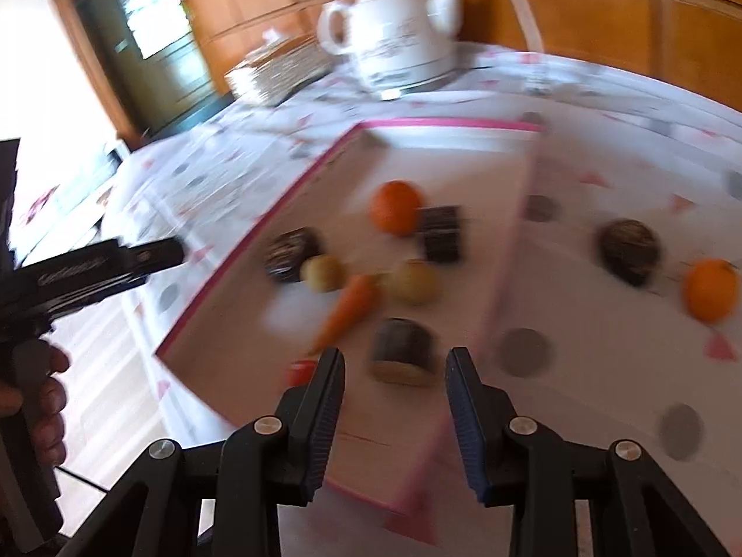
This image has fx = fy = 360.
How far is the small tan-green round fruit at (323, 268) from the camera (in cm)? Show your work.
Physical size ≈ 2.4 cm
Edges: (323, 254), (323, 292)
Size in pixels = 292 − 254 = 38 px
Distance from the camera = focal length × physical size ÷ size in pixels = 360 × 2.4 ÷ 38 = 22.7 cm
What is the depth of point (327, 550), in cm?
13.0
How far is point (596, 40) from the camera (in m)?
0.352
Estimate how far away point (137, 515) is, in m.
0.045
